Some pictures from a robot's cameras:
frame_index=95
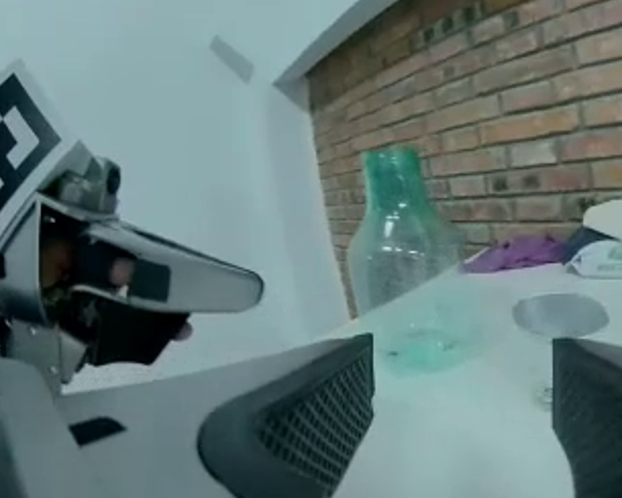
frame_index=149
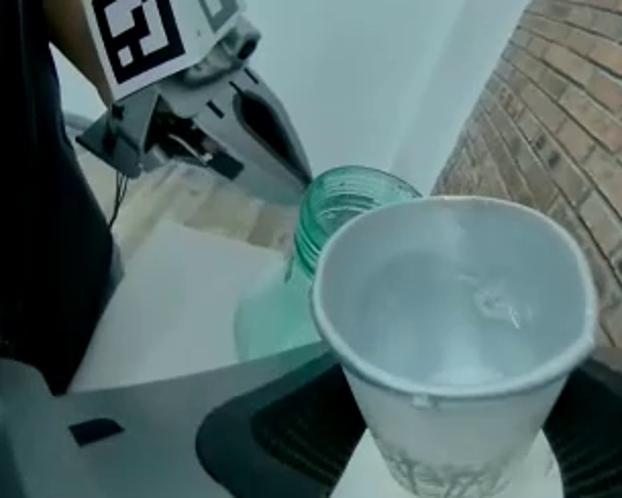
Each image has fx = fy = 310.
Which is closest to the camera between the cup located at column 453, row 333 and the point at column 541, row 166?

cup located at column 453, row 333

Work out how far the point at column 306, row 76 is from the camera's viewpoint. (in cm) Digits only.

115.3

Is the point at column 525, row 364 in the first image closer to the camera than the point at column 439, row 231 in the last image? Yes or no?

no

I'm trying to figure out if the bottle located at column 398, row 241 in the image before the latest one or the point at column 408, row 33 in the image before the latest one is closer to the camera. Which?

bottle located at column 398, row 241 in the image before the latest one

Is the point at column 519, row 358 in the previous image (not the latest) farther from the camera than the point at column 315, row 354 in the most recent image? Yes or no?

yes

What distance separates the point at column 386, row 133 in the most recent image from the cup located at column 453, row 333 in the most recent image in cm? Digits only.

121.6

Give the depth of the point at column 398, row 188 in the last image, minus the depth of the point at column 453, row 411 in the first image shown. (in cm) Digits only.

-9.7

